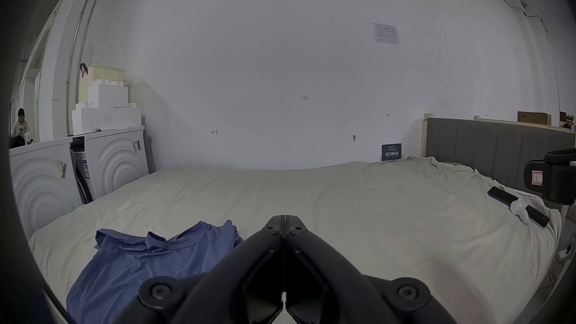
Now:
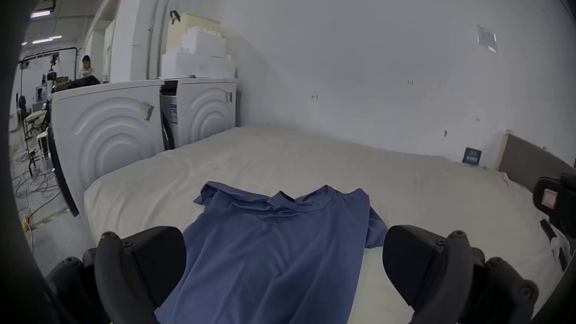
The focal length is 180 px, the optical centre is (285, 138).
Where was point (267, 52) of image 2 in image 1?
[167, 95]
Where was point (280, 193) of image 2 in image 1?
[149, 233]
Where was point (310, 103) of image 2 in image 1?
[211, 139]
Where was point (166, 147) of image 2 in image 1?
[84, 201]
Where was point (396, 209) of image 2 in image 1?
hidden
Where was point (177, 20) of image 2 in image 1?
[86, 73]
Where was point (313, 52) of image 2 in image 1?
[207, 88]
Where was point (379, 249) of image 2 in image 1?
hidden
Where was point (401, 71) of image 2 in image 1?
[293, 89]
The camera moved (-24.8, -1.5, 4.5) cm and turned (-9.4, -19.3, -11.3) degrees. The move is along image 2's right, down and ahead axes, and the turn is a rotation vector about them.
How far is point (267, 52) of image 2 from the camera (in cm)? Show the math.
Same point in image 1: (167, 95)
Lens distortion: too large to triangulate
Estimated depth: about 129.7 cm
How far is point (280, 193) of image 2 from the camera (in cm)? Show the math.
Same point in image 1: (149, 233)
Lens distortion: too large to triangulate
Estimated depth: about 44.4 cm
